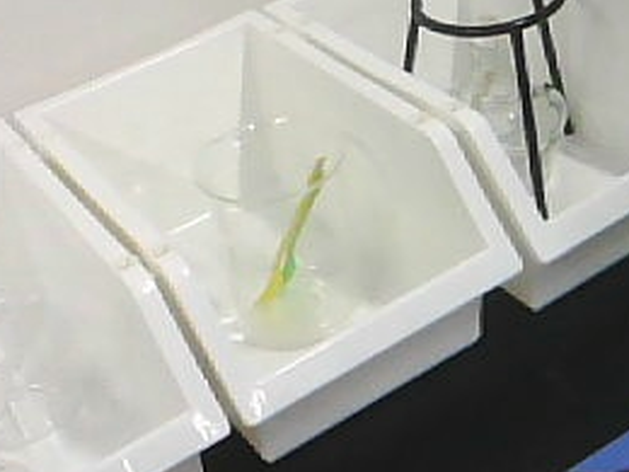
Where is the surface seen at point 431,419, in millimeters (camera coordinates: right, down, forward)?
(56, 88, 568)

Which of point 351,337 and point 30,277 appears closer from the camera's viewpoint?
point 351,337

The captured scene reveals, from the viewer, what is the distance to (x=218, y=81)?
0.695 meters

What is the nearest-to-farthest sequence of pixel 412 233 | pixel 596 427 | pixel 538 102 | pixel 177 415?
pixel 177 415 < pixel 596 427 < pixel 412 233 < pixel 538 102

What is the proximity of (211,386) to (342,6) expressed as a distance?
0.283m

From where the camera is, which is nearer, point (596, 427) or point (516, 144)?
point (596, 427)

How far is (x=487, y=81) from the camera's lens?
619 millimetres

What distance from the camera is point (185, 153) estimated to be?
2.298 ft

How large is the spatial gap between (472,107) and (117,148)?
7.97 inches

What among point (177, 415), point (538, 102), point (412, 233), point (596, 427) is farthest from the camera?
point (538, 102)

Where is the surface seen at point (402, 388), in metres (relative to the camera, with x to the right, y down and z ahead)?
(0.043, 0.076, 0.587)

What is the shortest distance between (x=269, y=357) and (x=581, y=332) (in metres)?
0.158

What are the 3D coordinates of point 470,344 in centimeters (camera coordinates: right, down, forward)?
(7.9, 5.5, 60.4)

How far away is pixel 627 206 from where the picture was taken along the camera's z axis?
1.912 ft

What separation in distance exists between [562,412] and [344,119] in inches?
7.22

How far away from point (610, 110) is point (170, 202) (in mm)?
260

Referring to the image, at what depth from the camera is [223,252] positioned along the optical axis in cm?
63.4

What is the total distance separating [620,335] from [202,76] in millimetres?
275

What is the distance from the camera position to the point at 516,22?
1.962 ft

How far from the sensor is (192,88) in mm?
689

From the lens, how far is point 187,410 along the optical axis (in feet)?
1.655

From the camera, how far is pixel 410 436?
1.844 ft

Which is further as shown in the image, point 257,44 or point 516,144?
point 257,44
